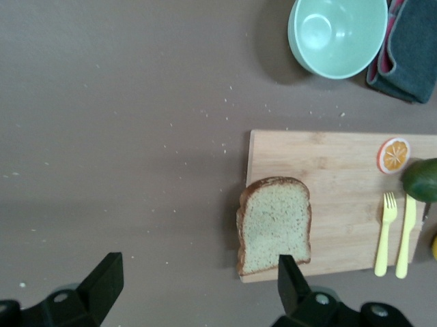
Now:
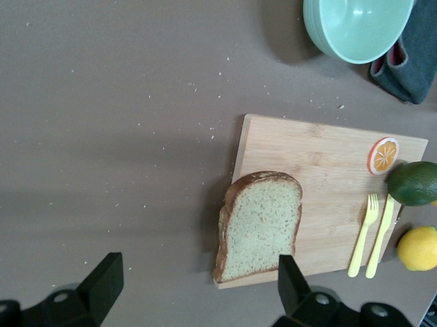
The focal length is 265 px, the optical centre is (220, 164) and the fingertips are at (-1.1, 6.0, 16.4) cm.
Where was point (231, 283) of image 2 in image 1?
[253, 277]
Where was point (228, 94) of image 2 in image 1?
[234, 115]
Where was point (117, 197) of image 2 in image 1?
[152, 204]
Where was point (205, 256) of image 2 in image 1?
[230, 253]
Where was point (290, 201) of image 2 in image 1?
[298, 202]
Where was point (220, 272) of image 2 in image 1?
[241, 266]
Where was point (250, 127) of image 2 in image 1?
[255, 140]
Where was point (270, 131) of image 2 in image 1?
[273, 142]
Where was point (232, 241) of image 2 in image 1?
[248, 238]
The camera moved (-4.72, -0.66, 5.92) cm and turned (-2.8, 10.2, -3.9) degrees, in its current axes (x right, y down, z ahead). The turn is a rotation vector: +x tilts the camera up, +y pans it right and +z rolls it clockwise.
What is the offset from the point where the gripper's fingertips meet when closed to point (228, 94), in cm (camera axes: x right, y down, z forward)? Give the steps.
Match in image 1: (234, 115)
Lens distortion: small
With the camera's turn undone = (234, 115) rotated by (2.8, -10.2, 3.9) degrees = (190, 101)
Disparity in x = 190 - 228 = -38 px
Pixels from centre = 190 - 220 = -30 px
Depth = (focal length * move right - pixels from centre * move ahead) / disparity = (265 * (-4.72) - (-30) * 5.92) / (-38) = (-1250.8 - (-177.6)) / (-38) = -1073.2 / (-38) = 28.2 cm
Right of the camera = (x - centre x) * depth / focal length = (228 - 220) * 28.2 / 265 = 0.9 cm
Down from the camera = (y - centre y) * depth / focal length = (94 - 164) * 28.2 / 265 = -7.4 cm
Offset = (right, down, depth) - fingertips = (0.9, -7.4, 28.2) - (-1.1, 6.0, 16.4) = (2.0, -13.4, 11.8) cm
Would the fingertips close on that exact spot? no
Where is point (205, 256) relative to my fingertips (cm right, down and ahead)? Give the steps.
Match in image 1: (230, 253)
Lens distortion: small
With the camera's turn undone = (230, 253) rotated by (2.8, -10.2, 3.9) degrees = (177, 239)
Disparity in x = 177 - 205 = -28 px
Pixels from centre = 177 - 220 = -43 px
Depth = (focal length * move right - pixels from centre * move ahead) / disparity = (265 * (-4.72) - (-43) * 5.92) / (-28) = (-1250.8 - (-254.56)) / (-28) = -996.24 / (-28) = 35.6 cm
Right of the camera = (x - centre x) * depth / focal length = (205 - 220) * 35.6 / 265 = -2.0 cm
Down from the camera = (y - centre y) * depth / focal length = (256 - 164) * 35.6 / 265 = 12.4 cm
Offset = (right, down, depth) - fingertips = (-2.0, 12.4, 35.6) - (-1.1, 6.0, 16.4) = (-0.9, 6.4, 19.2) cm
Would the fingertips close on that exact spot? no
